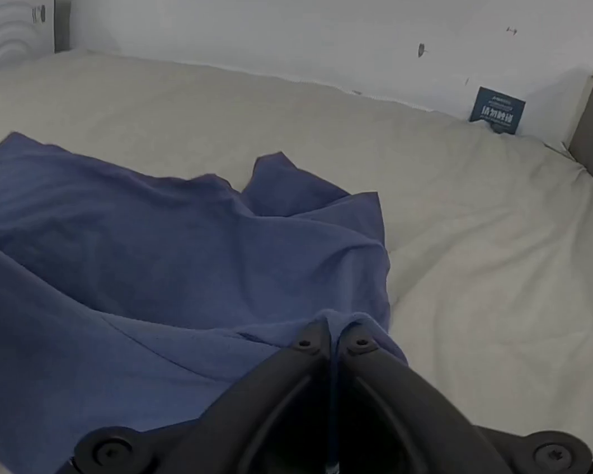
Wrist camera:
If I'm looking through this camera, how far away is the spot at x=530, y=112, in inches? Roughly 32.0 in.
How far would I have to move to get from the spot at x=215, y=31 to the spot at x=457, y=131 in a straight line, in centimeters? Roughly 89.7 cm.
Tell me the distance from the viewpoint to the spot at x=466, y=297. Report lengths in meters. Roughly 0.281 m.
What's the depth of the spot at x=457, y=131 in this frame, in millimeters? Roughly 702 mm.
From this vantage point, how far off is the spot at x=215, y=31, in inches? Roughly 37.9 in.
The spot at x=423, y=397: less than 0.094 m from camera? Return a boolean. True
